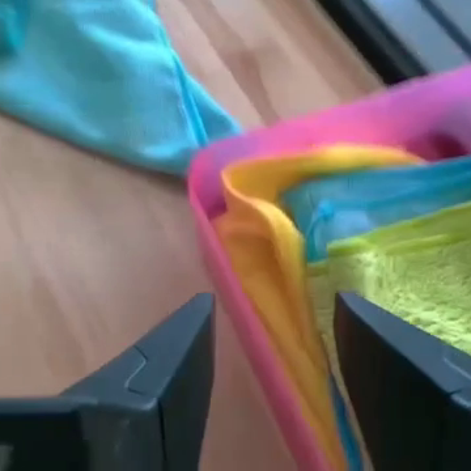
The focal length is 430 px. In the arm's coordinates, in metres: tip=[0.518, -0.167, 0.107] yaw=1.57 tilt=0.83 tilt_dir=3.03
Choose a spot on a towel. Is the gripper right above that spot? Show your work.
Towel: pixel (69, 63)
Going straight down, the gripper lands at: (230, 375)
Offset right in the picture ≈ -0.102 m
Offset up in the picture ≈ 0.180 m
Picture right, in the arm's axes = (cos(yaw), sin(yaw)) = (cos(1.57), sin(1.57)) = (0.001, 1.000)
Picture up, in the arm's axes = (-sin(yaw), cos(yaw)) = (-1.000, 0.001)
Move = offset right * picture right + offset up * picture up = -0.102 * (0.001, 1.000) + 0.180 * (-1.000, 0.001) = (-0.180, -0.102) m
New position = tip + move = (0.518, -0.167) + (-0.180, -0.102) = (0.338, -0.269) m
Length of the move = sqrt((-0.180)^2 + (-0.102)^2) = 0.207 m
Lined up (within 0.02 m)? 0.207 >= 0.02, so no
